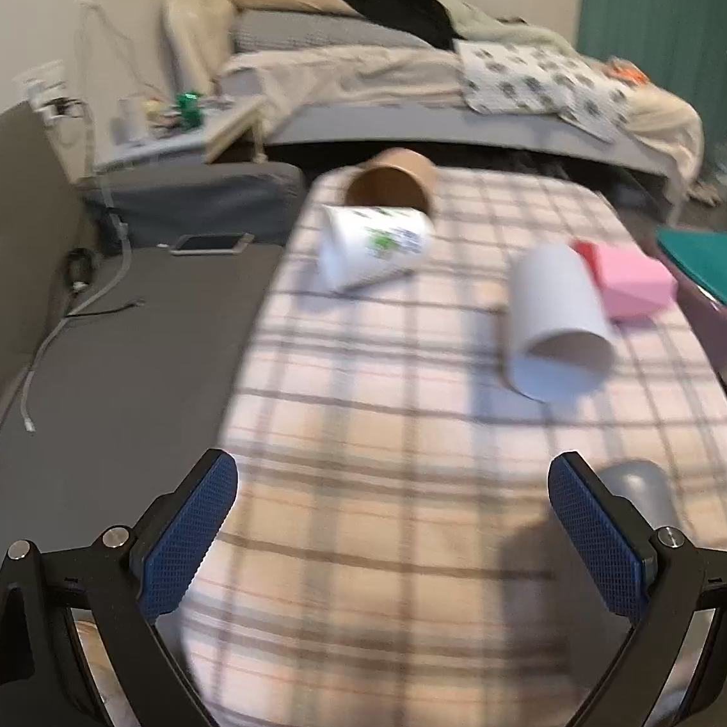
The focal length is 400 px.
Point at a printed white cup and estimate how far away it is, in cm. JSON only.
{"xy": [368, 245], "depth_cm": 29.2}
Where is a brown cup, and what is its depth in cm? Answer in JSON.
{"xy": [400, 176], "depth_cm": 33.1}
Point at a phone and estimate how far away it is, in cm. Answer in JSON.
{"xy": [233, 242], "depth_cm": 72.9}
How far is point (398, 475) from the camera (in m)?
0.220
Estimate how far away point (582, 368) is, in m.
0.245
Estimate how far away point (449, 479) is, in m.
0.218
